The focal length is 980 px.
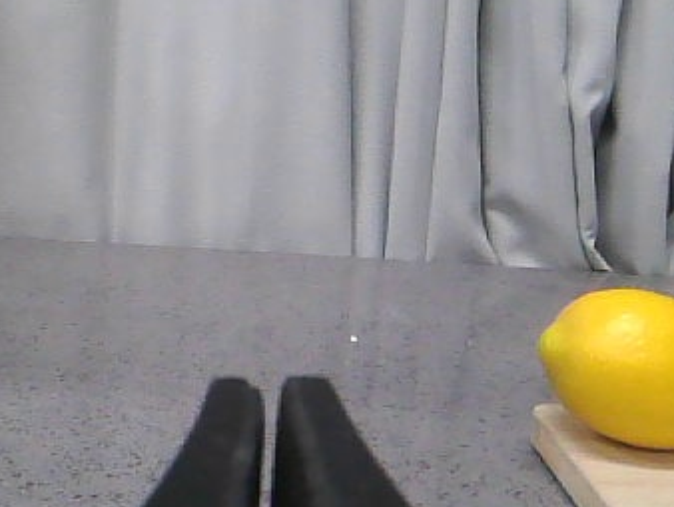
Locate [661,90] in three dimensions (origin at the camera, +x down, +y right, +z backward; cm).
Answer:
(-12.5, 24.7, -76.6)

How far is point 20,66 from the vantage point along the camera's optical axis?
2.431 feet

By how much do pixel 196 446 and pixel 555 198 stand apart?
72.5 centimetres

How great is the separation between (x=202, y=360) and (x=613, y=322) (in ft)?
0.76

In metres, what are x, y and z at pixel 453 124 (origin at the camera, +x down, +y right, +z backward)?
(-0.100, 0.091, -0.768)

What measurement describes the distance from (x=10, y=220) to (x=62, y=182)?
5.2cm

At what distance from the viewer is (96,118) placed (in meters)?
0.77

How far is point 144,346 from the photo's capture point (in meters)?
0.56

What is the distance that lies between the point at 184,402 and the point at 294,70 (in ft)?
1.14

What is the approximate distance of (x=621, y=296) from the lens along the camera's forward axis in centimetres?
42.9

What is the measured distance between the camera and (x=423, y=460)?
17.70 inches

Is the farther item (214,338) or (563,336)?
(214,338)

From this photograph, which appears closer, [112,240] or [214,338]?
[214,338]

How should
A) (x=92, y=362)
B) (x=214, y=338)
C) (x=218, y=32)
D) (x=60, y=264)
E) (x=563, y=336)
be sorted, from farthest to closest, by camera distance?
(x=218, y=32) → (x=60, y=264) → (x=214, y=338) → (x=92, y=362) → (x=563, y=336)

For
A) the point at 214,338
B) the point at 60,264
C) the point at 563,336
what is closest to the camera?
the point at 563,336

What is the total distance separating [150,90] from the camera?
0.78m

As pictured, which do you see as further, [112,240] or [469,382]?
[112,240]

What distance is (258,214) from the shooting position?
0.79 metres

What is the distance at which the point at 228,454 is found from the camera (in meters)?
0.09

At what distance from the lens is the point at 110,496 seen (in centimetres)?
39.5

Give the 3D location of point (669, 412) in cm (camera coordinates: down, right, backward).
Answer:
(6.2, 13.0, -40.8)

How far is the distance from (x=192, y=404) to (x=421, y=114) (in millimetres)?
363

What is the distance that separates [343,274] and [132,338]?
0.21 meters
